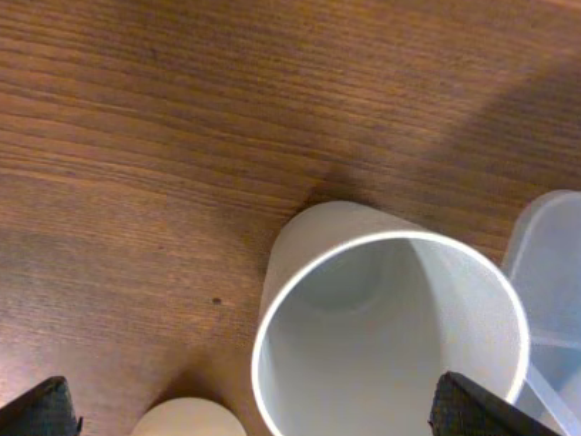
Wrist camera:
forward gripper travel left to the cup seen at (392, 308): 3.8 in.
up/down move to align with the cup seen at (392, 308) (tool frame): 1.8 in down.
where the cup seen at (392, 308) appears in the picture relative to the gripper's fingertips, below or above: Above.
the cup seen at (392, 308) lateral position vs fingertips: 2.3 in right.
